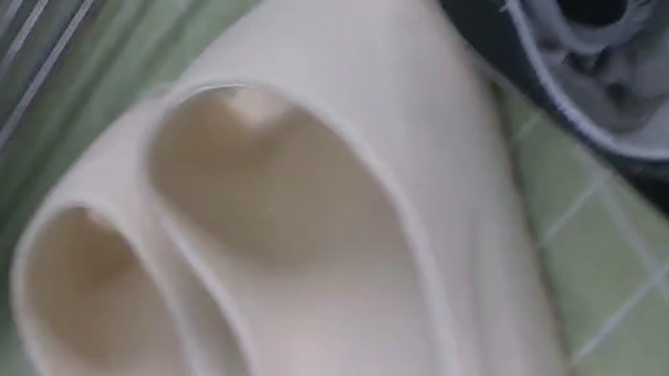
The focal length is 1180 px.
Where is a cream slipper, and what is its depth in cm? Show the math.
Pixel: (327, 167)
Edges: (244, 355), (526, 232)
Size in the image = √((526 − 244)² + (355 − 232)²) = 308 px
Real size ≈ 9.9 cm
Depth = focal length × real size ÷ size in the image = 1180 × 9.9 ÷ 308 = 37.9 cm
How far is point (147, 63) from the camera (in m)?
0.67
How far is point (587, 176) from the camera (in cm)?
33.2
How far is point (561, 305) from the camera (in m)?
0.33
